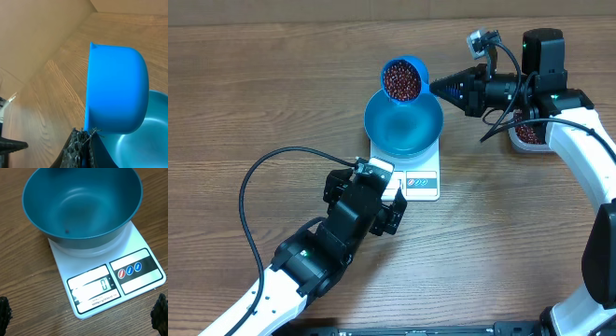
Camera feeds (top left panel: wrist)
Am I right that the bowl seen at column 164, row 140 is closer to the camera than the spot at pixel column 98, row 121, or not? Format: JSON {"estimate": false}
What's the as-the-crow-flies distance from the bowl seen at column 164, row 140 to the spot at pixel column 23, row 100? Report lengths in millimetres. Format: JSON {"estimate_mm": 748}
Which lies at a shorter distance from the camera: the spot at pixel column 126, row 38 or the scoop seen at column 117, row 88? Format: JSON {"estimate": "scoop seen at column 117, row 88"}
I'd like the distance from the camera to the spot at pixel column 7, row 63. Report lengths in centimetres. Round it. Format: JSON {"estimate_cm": 85}
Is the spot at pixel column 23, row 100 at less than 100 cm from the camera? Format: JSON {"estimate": true}
